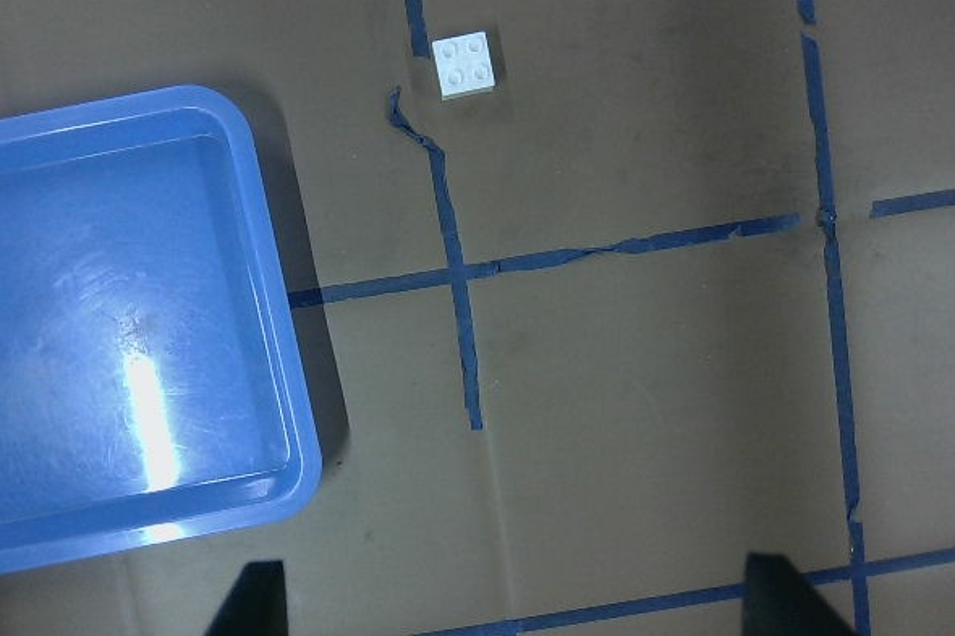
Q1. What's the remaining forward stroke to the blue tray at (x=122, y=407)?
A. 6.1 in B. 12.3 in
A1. B.

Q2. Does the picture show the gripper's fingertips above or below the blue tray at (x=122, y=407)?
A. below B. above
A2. A.

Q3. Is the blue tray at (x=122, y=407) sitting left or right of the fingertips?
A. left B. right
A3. A.

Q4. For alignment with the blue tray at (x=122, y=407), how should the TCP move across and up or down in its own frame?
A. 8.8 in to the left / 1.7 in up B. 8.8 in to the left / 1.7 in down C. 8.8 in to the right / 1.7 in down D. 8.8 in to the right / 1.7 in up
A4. B.

